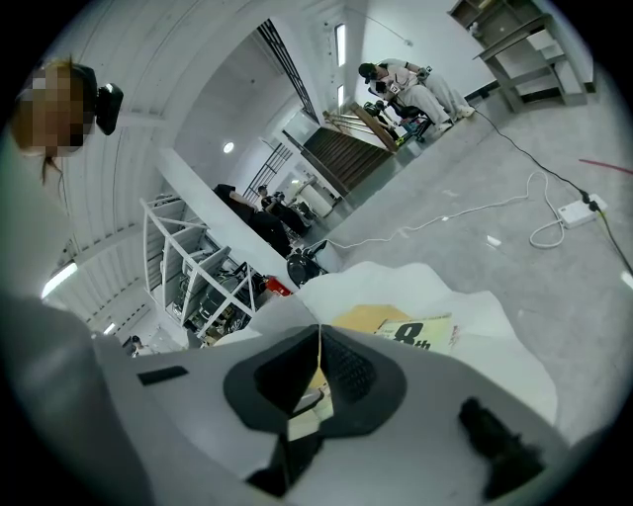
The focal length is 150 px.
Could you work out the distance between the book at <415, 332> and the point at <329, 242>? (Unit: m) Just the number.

1.34

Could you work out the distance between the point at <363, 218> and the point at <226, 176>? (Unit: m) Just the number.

8.41

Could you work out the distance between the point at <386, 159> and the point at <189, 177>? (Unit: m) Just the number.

3.55

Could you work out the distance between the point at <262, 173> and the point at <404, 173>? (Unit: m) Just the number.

7.72

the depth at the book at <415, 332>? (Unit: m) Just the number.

0.24

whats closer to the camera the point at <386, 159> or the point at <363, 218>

point at <363, 218>

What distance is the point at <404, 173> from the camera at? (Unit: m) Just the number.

1.17

